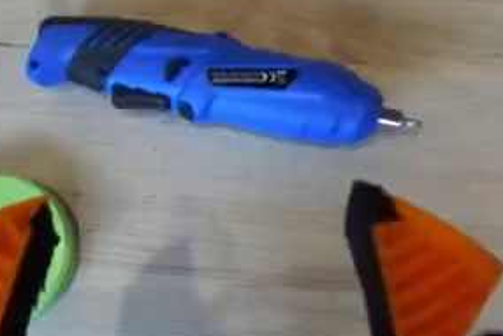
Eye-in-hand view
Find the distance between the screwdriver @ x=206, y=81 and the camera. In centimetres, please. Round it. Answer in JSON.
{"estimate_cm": 36}
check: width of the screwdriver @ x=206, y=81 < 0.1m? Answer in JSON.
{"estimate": true}
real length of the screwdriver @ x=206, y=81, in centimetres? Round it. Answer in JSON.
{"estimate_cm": 22}
